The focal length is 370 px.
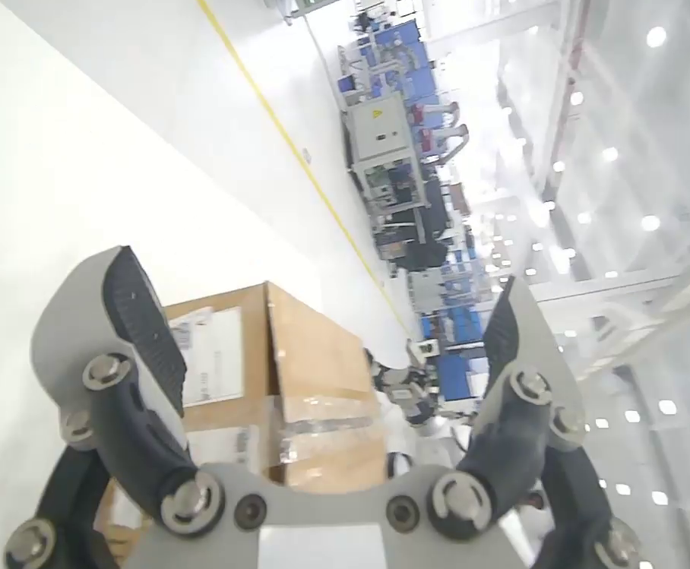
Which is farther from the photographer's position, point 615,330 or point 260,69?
point 615,330

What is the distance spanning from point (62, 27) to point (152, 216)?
1178mm

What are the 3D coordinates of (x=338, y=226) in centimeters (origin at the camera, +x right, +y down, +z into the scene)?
(-6.8, -60.9, 375.5)

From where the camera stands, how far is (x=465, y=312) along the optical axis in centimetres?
751.1

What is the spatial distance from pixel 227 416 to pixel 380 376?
1.410 feet

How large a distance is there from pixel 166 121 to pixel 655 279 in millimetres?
8321

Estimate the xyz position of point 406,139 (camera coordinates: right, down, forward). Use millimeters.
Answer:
(803, -1901, 4660)

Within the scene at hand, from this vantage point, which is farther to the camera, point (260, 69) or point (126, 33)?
point (260, 69)

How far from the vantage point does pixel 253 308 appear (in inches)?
12.20

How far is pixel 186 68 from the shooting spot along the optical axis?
1.665 meters

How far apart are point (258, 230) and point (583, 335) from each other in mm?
8740

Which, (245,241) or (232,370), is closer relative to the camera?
(232,370)

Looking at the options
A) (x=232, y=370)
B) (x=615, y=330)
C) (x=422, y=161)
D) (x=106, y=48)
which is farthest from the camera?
(x=615, y=330)

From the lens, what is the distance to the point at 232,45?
2186mm

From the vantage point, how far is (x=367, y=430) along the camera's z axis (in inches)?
18.39

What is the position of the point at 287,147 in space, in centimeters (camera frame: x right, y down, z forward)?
(-45.1, -107.4, 278.0)

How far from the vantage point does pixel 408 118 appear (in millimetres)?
4941

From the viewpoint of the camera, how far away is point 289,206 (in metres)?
2.593

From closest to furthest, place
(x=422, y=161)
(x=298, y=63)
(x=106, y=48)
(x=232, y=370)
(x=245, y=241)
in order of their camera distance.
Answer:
(x=232, y=370) < (x=245, y=241) < (x=106, y=48) < (x=298, y=63) < (x=422, y=161)

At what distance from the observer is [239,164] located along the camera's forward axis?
6.630 feet

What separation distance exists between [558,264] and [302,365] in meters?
8.948

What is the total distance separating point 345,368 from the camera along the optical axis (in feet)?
1.476

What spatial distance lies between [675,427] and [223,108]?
8.570 meters
